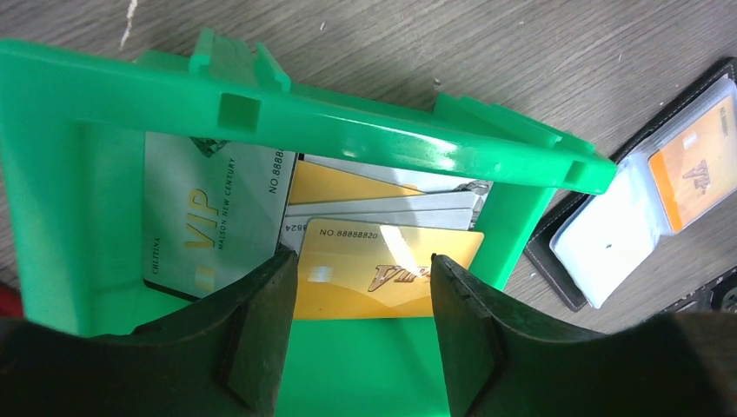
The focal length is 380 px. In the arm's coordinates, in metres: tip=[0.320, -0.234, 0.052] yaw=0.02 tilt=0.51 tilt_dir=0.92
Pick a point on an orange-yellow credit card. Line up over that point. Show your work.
Orange-yellow credit card: at (364, 260)
Where the gripper would land: (356, 245)
Error right in the picture ≈ 0.004 m
Error up in the picture ≈ -0.008 m
Picture right, in the arm's axes = (cos(yaw), sin(yaw)) = (cos(0.02), sin(0.02)) = (1.000, 0.020)
Picture up, in the arm's axes = (-sin(yaw), cos(yaw)) = (-0.020, 1.000)
Move = error right × picture right + error up × picture up = 0.004 × (1.000, 0.020) + (-0.008) × (-0.020, 1.000) = (0.004, -0.008) m
New position = tip + move = (0.320, -0.234) + (0.004, -0.008) = (0.324, -0.242) m
Length of the move = √(0.004² + (-0.008)²) = 0.009 m
Already lined up (within 0.02 m)? 0.009 < 0.02, so yes
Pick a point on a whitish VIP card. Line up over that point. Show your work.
Whitish VIP card: at (215, 182)
Where the gripper would land: (356, 245)
Error right in the picture ≈ -0.049 m
Error up in the picture ≈ 0.033 m
Picture right, in the arm's axes = (cos(yaw), sin(yaw)) = (cos(0.02), sin(0.02)) = (1.000, 0.020)
Picture up, in the arm's axes = (-sin(yaw), cos(yaw)) = (-0.020, 1.000)
Move = error right × picture right + error up × picture up = -0.049 × (1.000, 0.020) + 0.033 × (-0.020, 1.000) = (-0.050, 0.032) m
New position = tip + move = (0.320, -0.234) + (-0.050, 0.032) = (0.270, -0.202) m
Length of the move = √((-0.050)² + 0.032²) = 0.059 m
Already lined up (within 0.02 m)? 0.059 ≥ 0.02, so no
